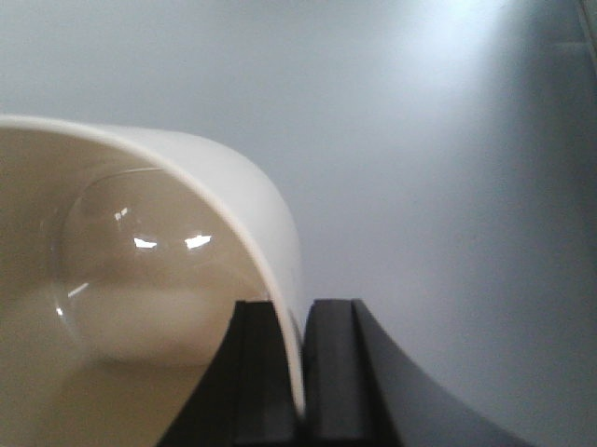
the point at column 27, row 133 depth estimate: 137 mm.
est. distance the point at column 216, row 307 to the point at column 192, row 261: 20 mm.
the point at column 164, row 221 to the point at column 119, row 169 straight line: 25 mm.
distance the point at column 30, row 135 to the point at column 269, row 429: 113 mm.
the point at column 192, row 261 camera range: 176 mm.
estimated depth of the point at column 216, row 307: 175 mm.
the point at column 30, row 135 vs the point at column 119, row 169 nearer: The point at column 30, row 135.
